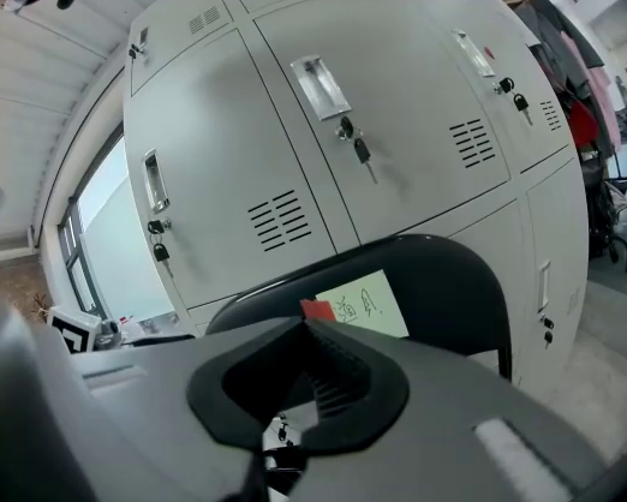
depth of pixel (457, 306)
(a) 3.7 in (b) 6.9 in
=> (b) 6.9 in
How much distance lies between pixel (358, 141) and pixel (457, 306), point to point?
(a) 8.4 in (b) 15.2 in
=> (a) 8.4 in
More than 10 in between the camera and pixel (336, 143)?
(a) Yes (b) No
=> (b) No
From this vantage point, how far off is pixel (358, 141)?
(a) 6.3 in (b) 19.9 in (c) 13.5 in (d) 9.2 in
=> (a) 6.3 in
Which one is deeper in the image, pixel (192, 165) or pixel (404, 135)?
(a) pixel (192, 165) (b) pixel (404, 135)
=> (a) pixel (192, 165)
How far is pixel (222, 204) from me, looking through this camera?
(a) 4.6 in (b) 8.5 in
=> (b) 8.5 in
